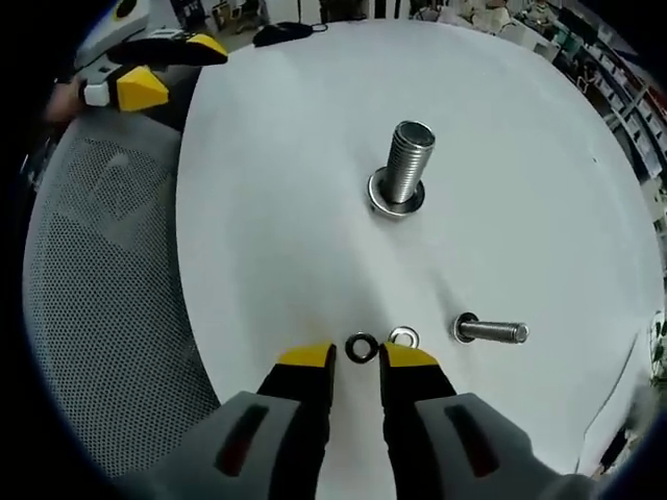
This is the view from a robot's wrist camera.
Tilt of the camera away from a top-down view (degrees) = 16
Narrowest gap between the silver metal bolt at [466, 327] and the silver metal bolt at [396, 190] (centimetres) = 7.0
